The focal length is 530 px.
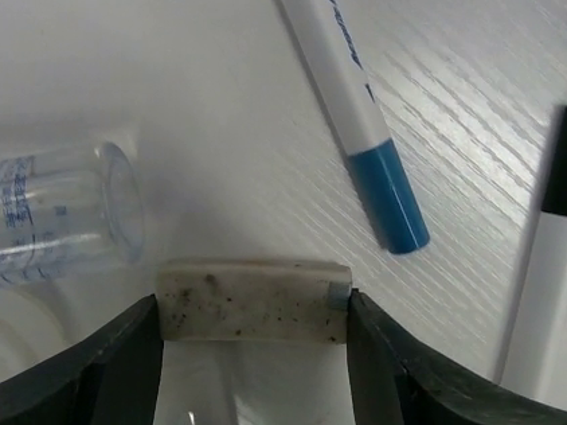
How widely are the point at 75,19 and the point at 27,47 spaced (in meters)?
0.015

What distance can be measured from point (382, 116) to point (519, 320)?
7.2 centimetres

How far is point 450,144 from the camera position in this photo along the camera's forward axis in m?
0.149

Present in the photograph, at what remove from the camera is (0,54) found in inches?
5.65

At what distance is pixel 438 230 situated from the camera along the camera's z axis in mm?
152

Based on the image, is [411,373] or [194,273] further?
[194,273]

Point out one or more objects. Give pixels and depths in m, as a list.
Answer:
- blue pen [343, 81]: 0.143 m

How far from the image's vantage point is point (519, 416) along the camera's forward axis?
2.54 inches

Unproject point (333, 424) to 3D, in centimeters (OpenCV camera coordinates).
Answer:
(1.5, 6.4, 15.8)

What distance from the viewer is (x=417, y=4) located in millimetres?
145

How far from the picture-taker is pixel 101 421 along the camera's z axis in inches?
3.57

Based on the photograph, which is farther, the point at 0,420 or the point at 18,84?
the point at 18,84

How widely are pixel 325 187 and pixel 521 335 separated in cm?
7.3

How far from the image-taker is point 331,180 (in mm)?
150

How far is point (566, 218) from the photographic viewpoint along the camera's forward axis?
147 mm

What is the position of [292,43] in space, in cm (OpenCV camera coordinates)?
(0.2, -4.5, 14.5)

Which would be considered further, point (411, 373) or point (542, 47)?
point (542, 47)

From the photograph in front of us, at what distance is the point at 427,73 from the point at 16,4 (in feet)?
0.368
